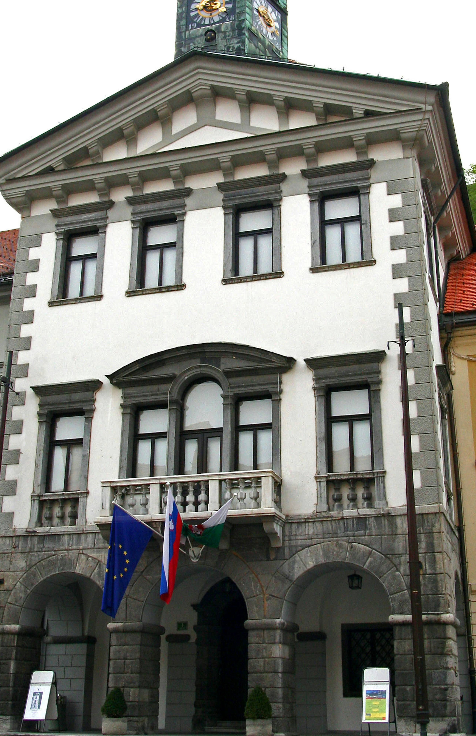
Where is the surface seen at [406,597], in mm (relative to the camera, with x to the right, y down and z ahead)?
(3441, 4670, 20439)

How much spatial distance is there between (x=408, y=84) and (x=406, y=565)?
11.4 m

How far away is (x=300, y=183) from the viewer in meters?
24.6

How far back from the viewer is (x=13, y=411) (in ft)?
82.9

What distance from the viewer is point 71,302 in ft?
84.6

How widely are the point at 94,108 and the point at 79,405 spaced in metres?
8.25

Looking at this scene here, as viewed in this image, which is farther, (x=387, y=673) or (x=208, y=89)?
(x=208, y=89)

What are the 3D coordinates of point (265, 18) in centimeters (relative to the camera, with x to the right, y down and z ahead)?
(91, -1161, 3232)

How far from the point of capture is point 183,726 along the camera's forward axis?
24.2 metres

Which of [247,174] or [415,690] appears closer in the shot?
[415,690]

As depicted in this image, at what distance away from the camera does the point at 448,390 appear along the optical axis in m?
25.4

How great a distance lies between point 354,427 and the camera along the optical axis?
73.1 feet

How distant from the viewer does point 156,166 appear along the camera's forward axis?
25.8m

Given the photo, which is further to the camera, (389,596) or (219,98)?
(219,98)

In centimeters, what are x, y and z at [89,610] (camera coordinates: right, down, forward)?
(-382, 622, 2582)

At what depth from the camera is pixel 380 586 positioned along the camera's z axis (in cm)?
2383

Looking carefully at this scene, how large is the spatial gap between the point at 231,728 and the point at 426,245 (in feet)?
41.3

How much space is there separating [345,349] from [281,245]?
11.0ft

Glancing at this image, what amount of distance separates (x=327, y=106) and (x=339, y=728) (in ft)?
49.0

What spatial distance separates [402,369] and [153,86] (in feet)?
35.6

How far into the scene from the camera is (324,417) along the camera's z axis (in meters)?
22.3
